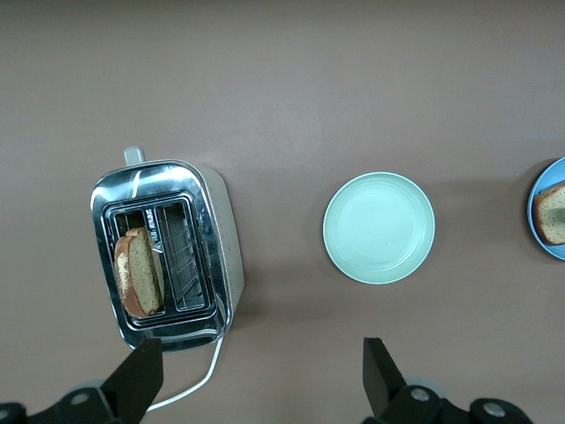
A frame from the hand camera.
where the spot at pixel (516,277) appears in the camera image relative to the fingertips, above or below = above
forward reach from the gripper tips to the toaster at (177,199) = 270 mm
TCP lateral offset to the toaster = 125 mm left
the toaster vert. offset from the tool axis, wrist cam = 60 mm up
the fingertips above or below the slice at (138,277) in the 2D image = below
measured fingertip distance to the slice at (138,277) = 287 mm
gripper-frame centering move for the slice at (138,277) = 163 mm left, 31 mm down
